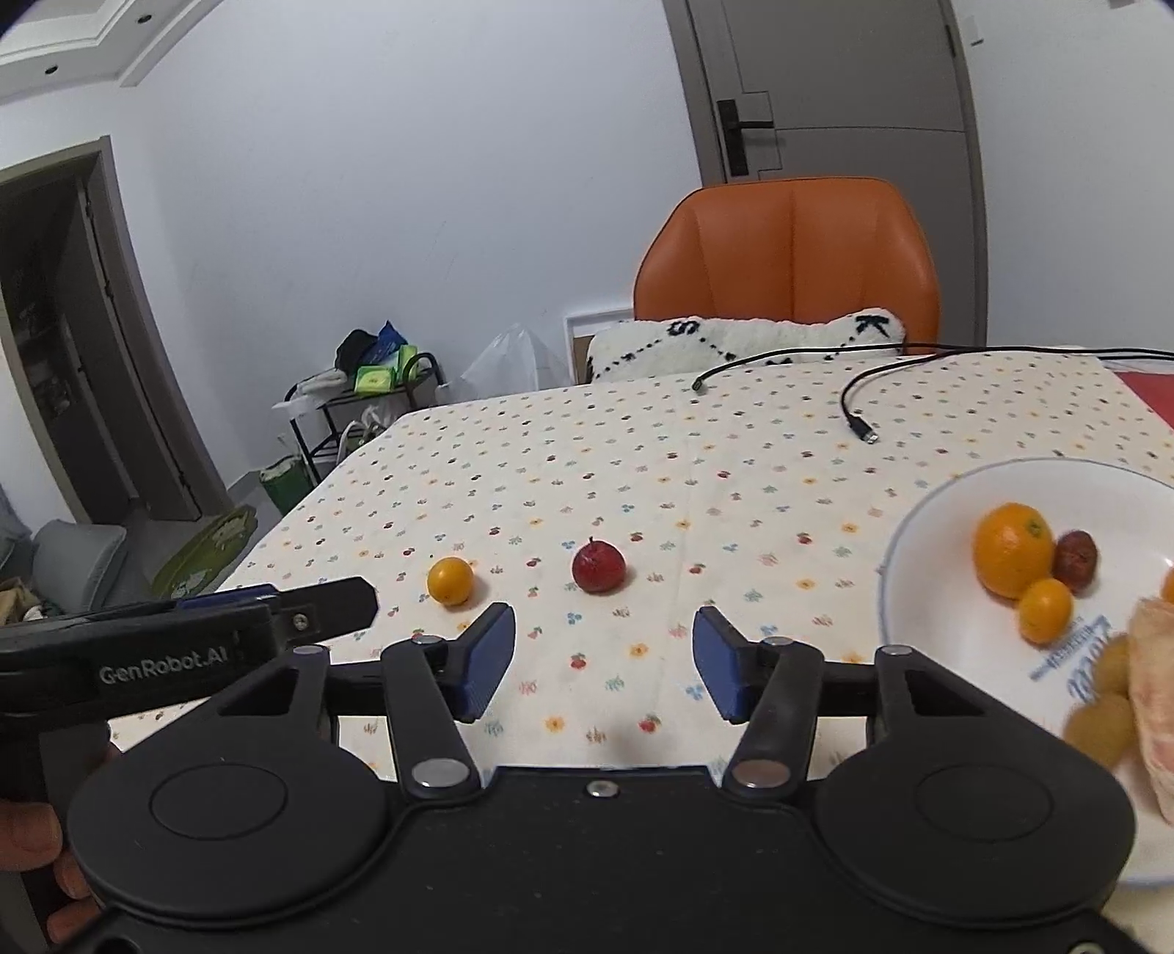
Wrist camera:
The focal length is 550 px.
If a grasp were aimed at the exact centre of this view, on which side of the white plate @ [935, 607] would the gripper close, left or right?
left
Which half of the photo could you skip when looking for the part of the white plate @ [935, 607], left or right?
left
